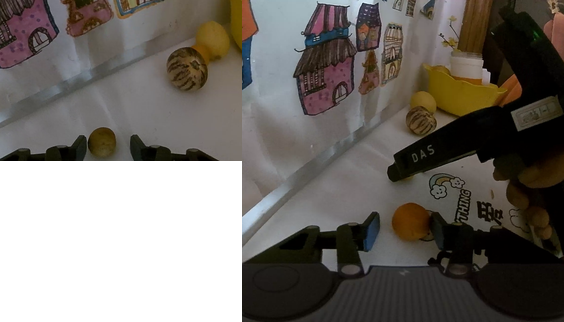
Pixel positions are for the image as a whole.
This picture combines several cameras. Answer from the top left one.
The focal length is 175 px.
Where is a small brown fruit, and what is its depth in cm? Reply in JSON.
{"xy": [102, 141], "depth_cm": 15.2}
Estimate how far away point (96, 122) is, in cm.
18.8
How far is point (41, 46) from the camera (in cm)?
15.4
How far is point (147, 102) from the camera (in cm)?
19.7
